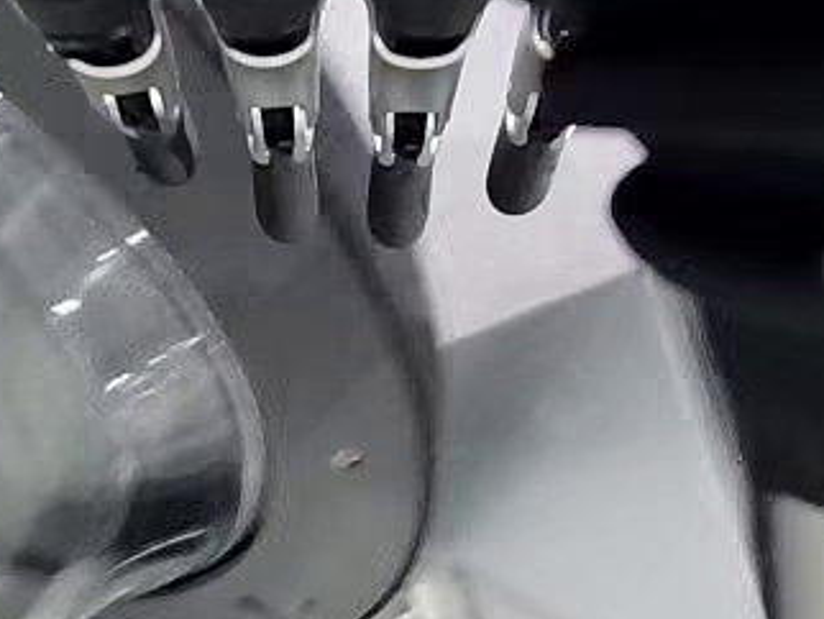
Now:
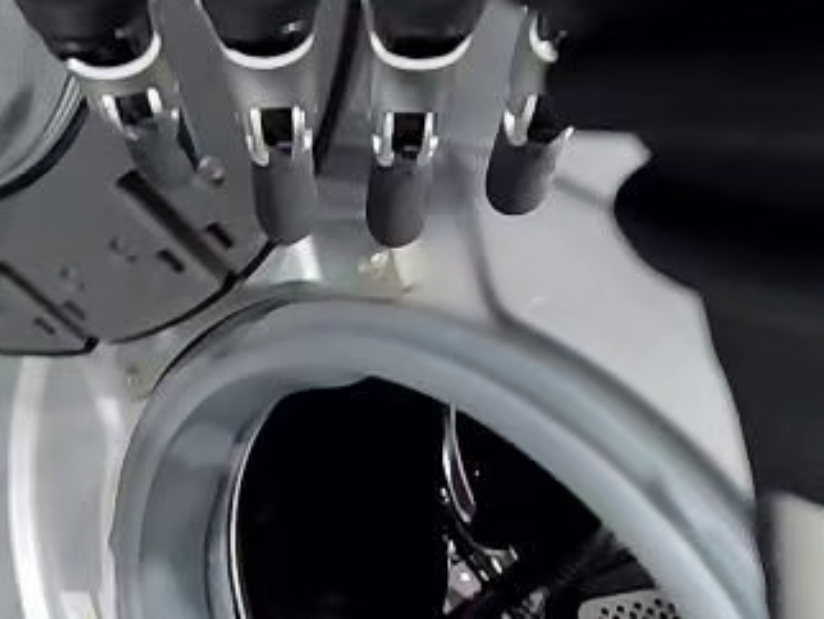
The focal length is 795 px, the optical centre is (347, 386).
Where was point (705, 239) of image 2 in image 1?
on the gripper
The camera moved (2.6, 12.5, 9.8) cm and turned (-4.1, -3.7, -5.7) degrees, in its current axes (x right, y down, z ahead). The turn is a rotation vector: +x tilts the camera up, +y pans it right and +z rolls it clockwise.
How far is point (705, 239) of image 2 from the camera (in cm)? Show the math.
In image 1: it moves with the camera, so can't triangulate
Estimated depth ≈ 6.9 cm
